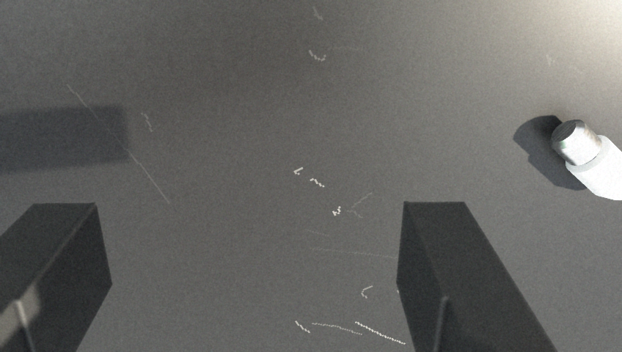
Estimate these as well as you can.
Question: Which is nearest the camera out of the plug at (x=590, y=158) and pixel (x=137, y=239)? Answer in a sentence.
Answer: The plug at (x=590, y=158) is nearer the lens.

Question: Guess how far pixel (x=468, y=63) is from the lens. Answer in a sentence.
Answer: It's 7.0 in away.

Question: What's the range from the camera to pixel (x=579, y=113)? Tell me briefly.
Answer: 7.4 in from the camera.

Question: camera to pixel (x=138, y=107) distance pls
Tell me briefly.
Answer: Maybe 7.2 in.

